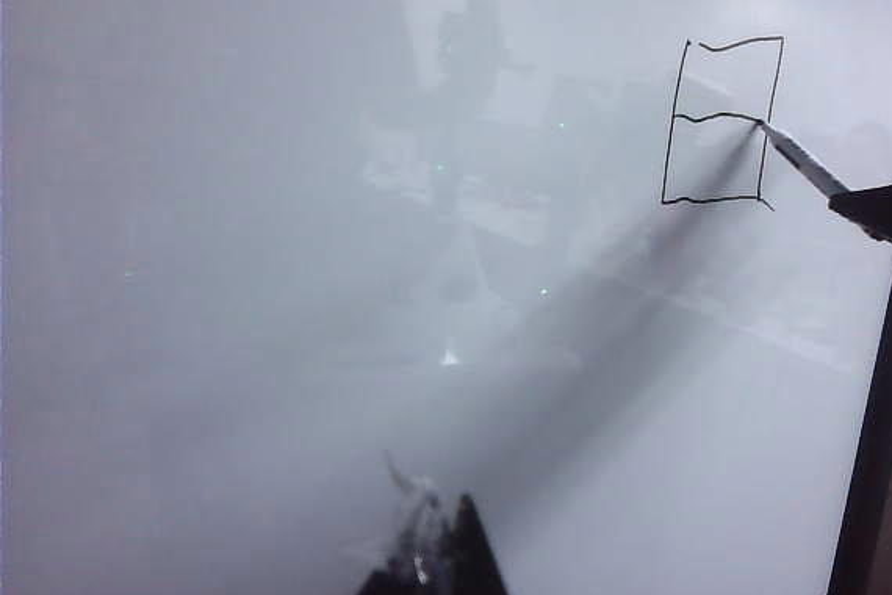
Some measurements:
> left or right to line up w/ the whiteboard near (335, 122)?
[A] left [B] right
A
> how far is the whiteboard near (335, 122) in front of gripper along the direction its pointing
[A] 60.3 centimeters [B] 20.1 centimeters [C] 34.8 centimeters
C
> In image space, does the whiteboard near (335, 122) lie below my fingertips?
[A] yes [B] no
B
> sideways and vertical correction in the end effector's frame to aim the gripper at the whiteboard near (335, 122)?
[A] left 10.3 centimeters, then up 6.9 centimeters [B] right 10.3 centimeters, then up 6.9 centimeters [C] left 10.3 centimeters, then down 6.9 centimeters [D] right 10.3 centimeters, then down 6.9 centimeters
C
